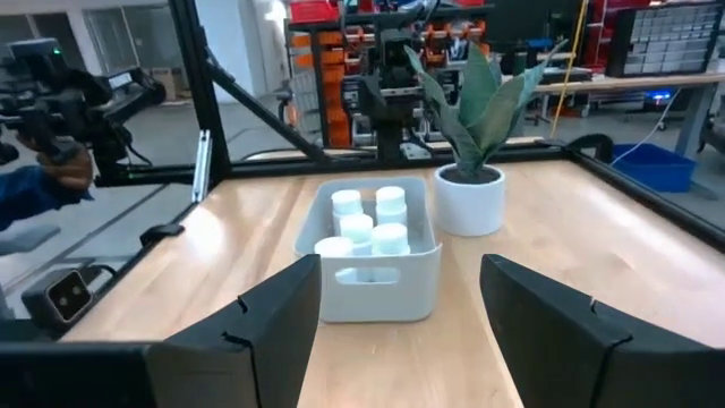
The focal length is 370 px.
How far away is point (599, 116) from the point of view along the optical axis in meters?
3.896

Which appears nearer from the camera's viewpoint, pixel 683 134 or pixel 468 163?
pixel 468 163

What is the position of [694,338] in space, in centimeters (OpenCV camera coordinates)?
(28.2, 11.3, 30.8)

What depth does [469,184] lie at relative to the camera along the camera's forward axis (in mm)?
494

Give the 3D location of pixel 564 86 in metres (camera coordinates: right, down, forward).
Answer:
(1.131, -0.673, 2.045)

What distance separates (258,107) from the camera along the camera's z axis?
0.698 meters

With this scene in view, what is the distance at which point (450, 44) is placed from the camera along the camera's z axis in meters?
2.089

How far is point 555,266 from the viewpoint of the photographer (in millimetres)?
410

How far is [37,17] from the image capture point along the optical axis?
13.236 ft

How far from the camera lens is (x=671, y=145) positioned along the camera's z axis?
2785 mm

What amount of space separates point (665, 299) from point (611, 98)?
15.254ft

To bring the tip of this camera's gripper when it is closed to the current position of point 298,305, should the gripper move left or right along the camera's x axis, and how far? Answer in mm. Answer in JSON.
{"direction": "left", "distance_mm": 25}

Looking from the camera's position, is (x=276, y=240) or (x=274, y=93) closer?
(x=276, y=240)

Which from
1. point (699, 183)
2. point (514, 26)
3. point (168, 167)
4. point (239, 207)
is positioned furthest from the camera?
point (514, 26)

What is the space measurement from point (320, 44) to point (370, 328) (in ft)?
7.978

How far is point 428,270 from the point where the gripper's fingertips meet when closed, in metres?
0.221

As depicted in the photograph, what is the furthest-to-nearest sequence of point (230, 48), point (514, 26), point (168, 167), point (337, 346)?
point (230, 48), point (514, 26), point (168, 167), point (337, 346)

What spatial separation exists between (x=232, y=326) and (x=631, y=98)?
5.062m

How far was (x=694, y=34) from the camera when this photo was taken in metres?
2.011

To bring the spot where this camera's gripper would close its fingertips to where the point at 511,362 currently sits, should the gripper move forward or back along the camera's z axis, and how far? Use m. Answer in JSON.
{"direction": "back", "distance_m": 0.022}

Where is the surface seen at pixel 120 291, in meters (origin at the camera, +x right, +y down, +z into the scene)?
(-0.281, 0.099, 0.417)

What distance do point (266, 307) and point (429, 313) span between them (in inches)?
11.93

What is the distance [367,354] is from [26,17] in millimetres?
5683

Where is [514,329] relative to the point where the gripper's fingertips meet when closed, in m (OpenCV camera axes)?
(0.025, 0.010, -0.024)

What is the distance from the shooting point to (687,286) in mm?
366

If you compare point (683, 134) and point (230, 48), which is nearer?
point (683, 134)

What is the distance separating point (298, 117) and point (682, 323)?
275.7 cm
